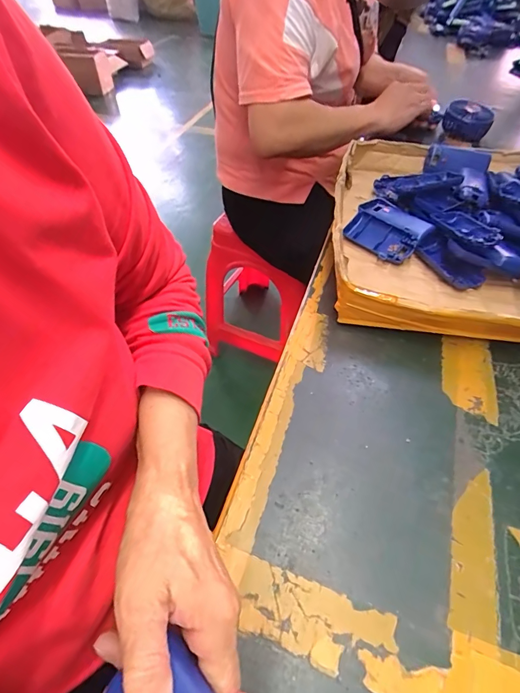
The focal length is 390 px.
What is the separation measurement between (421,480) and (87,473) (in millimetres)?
258

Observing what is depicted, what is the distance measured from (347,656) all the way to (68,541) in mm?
195

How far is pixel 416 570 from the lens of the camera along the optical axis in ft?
0.94

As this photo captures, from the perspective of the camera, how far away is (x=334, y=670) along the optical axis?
9.77 inches

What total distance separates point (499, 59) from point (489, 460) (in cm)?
104.9

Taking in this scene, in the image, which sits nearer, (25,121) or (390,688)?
(25,121)

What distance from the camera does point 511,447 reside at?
34.4 cm

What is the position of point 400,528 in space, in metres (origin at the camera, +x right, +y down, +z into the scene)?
(0.108, 0.141, 0.304)

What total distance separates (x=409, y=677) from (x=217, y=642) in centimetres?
13.6

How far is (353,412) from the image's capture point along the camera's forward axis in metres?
0.37

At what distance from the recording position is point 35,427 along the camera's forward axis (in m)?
0.19

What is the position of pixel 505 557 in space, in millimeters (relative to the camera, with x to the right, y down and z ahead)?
(181, 155, 289)

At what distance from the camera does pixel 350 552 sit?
0.29 m

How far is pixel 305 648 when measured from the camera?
255mm

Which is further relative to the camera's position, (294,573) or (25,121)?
(294,573)

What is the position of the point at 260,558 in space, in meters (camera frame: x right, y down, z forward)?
(0.000, 0.156, 0.289)

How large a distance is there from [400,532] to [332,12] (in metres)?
0.72

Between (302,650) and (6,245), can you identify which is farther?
(302,650)

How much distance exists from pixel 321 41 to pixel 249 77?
0.12 meters

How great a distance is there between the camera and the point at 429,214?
0.51 metres

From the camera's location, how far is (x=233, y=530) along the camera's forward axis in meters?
0.30

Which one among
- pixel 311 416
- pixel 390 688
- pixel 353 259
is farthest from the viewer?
pixel 353 259

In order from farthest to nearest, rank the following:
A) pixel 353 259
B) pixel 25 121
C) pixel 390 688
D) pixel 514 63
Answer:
pixel 514 63 > pixel 353 259 > pixel 390 688 > pixel 25 121
